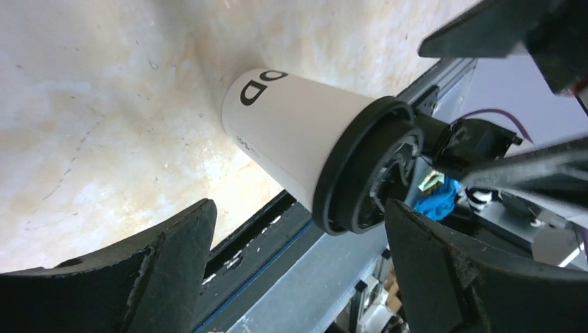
The cup at (x=298, y=135) is at a depth of 16.1 centimeters.
The z-distance from the camera to the spot at pixel (x=29, y=41) is 12.5 centimeters.
Of the spot at pixel (x=475, y=313) and the spot at pixel (x=328, y=271), the camera is closer to the spot at pixel (x=475, y=313).
distance from the spot at pixel (x=525, y=91) to the cup at (x=298, y=135) is roughly 68.5 centimeters
Comparing the spot at pixel (x=525, y=91) and the spot at pixel (x=14, y=57), the more distant object is the spot at pixel (x=525, y=91).
The actual distance between the spot at pixel (x=14, y=57) and the spot at pixel (x=556, y=37) is close to 28.5 centimeters.
The distance separating the spot at pixel (x=29, y=41) and the spot at pixel (x=328, y=271) is roughly 53.2 centimeters.
